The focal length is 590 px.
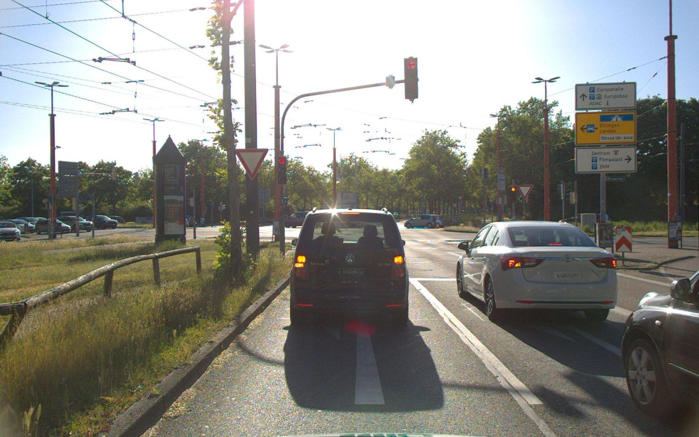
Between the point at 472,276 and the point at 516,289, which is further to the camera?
the point at 472,276

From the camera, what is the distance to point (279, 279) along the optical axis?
1295 cm

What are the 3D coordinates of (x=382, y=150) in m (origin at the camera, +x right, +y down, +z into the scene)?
(1.71, -3.83, 36.50)

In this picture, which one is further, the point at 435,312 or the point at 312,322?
the point at 435,312

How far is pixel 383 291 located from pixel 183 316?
107 inches

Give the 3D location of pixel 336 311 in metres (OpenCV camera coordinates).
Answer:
(-0.26, 1.28, 8.18)

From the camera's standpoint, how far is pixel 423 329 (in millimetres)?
8124

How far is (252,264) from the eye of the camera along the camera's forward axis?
13.4 meters

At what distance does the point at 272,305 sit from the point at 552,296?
15.4ft

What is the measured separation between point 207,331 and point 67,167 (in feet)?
173

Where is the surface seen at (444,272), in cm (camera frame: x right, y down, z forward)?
(255, 156, 1681)

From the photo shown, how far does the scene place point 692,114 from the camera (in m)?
62.5

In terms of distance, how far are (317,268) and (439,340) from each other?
1.87 metres

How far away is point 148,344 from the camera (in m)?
6.05

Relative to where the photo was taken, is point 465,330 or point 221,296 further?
point 221,296

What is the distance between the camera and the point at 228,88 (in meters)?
12.2

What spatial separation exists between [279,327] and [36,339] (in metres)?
3.51

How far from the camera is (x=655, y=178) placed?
65.2 metres

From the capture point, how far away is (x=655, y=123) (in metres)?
64.2

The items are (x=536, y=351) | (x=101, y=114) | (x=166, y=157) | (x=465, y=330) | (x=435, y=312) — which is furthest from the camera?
(x=166, y=157)

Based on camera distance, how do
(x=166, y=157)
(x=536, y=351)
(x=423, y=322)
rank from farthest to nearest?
(x=166, y=157) → (x=423, y=322) → (x=536, y=351)

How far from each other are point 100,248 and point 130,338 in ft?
73.2

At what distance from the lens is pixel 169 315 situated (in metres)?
7.33
